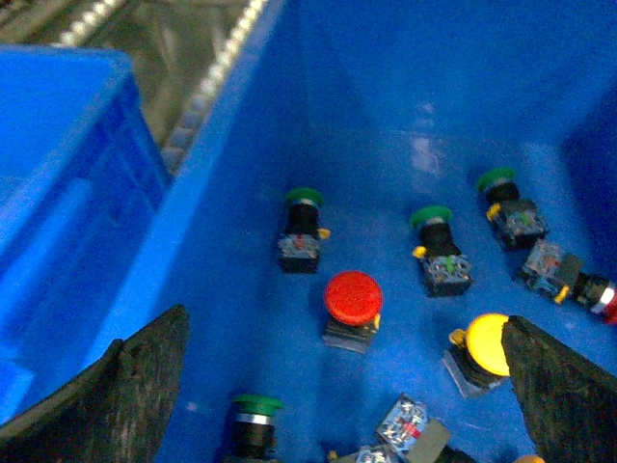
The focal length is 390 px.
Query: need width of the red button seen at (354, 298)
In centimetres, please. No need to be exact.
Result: 4
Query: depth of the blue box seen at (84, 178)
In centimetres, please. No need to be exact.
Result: 24
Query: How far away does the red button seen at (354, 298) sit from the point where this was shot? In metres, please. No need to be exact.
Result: 0.28
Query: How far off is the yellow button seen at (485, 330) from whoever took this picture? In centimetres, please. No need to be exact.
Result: 25
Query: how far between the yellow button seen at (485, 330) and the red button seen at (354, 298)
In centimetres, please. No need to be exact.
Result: 9
